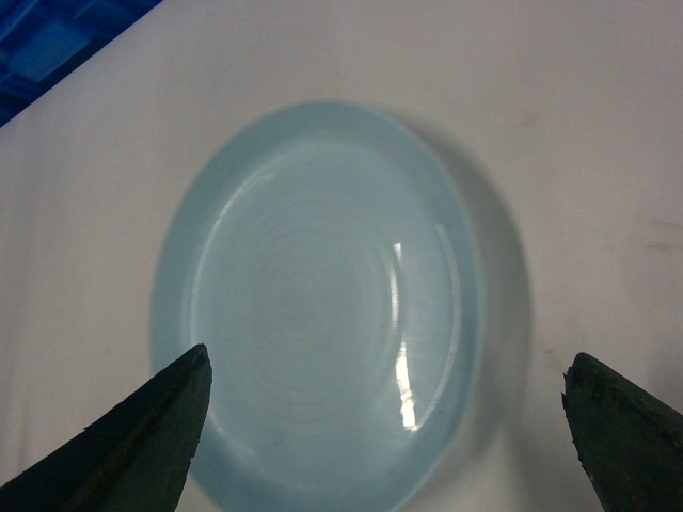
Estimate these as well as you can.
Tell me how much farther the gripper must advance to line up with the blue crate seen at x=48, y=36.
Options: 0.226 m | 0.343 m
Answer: 0.343 m
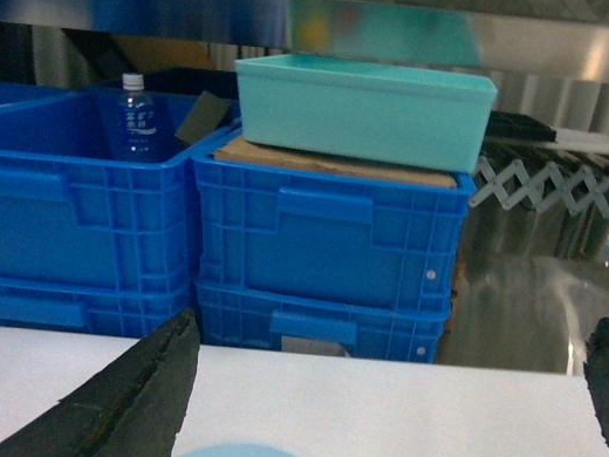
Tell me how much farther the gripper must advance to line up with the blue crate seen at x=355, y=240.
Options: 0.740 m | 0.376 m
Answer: 0.376 m
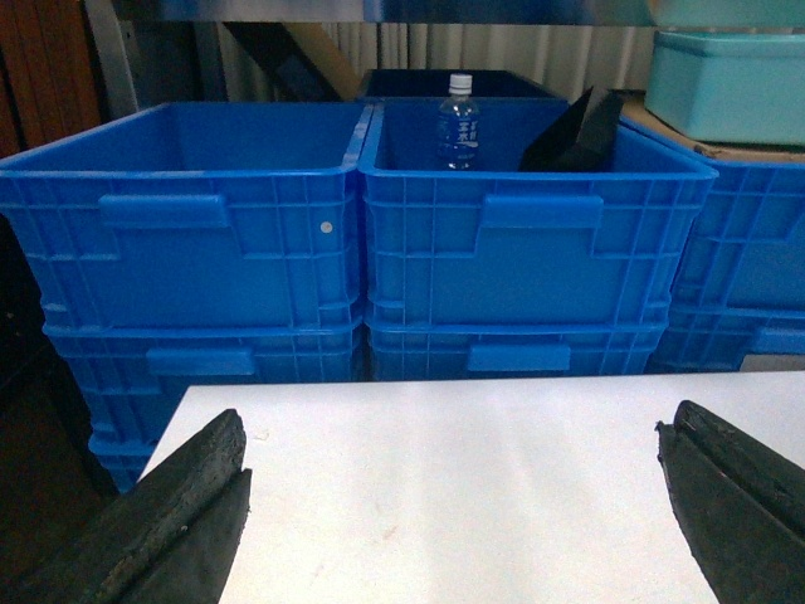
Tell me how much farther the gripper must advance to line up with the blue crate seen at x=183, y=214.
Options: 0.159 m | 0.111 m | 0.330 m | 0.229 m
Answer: 0.330 m
